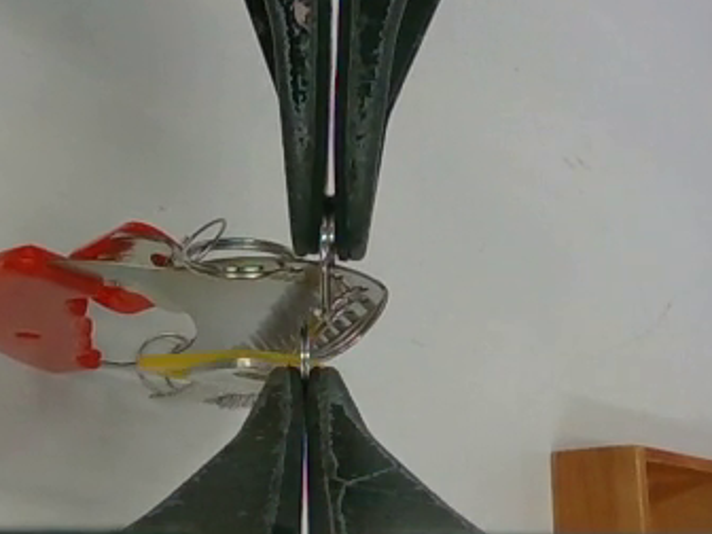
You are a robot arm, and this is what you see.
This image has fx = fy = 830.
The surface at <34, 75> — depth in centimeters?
In camera coordinates, the surface at <34, 75> has a depth of 28 cm.

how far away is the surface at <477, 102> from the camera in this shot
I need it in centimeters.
Relative to the camera, the surface at <477, 102> sits at a depth of 45 cm.

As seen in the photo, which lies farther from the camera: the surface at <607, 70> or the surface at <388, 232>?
Measured from the camera, the farther of the surface at <607, 70> and the surface at <388, 232> is the surface at <607, 70>.

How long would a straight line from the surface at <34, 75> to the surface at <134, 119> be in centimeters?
The surface at <34, 75> and the surface at <134, 119> sit about 4 cm from each other.

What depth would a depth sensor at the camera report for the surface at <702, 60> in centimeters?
The camera is separated from the surface at <702, 60> by 67 cm.

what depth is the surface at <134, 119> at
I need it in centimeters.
Seen from the camera, the surface at <134, 119> lies at a depth of 30 cm.

